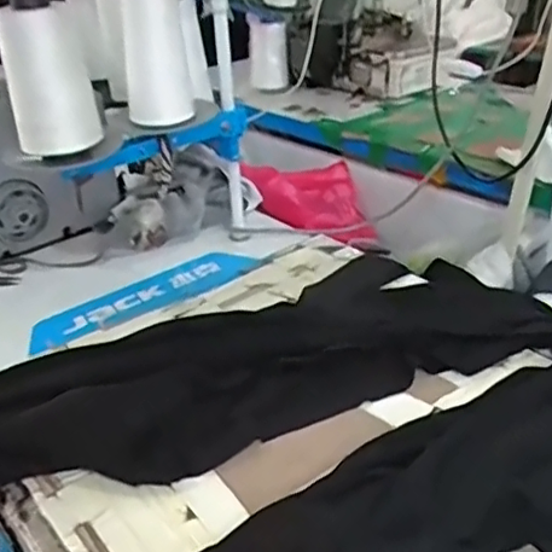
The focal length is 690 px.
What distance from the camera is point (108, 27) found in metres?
1.04

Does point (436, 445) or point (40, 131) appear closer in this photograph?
point (436, 445)

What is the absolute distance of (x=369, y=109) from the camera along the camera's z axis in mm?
1454

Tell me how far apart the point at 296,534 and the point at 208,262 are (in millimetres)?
482

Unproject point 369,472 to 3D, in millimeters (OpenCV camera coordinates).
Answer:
(72, 152, 537)

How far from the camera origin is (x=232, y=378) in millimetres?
646

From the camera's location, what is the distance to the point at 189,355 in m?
0.66

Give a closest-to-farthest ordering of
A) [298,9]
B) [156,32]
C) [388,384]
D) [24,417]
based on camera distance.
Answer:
[24,417] → [388,384] → [156,32] → [298,9]

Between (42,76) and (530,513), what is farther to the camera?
(42,76)

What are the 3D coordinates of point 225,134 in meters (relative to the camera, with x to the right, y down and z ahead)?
(-0.063, -0.176, 0.865)

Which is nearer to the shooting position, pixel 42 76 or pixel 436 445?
pixel 436 445

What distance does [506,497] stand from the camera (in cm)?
49.8

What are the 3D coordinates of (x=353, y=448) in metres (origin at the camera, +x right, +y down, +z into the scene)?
(0.066, 0.147, 0.592)

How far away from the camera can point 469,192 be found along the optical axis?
1122 millimetres

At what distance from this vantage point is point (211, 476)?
1.888 ft

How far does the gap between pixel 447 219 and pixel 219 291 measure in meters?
0.47

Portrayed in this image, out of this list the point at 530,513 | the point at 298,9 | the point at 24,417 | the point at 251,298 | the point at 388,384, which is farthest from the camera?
the point at 298,9

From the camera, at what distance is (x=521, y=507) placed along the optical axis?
0.50 meters

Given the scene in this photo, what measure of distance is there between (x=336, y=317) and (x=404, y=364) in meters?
0.10

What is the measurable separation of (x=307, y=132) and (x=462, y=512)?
3.578 ft

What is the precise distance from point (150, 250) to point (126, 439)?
0.42 meters

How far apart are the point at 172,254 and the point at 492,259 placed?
0.44 metres

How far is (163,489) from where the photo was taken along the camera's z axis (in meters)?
0.56
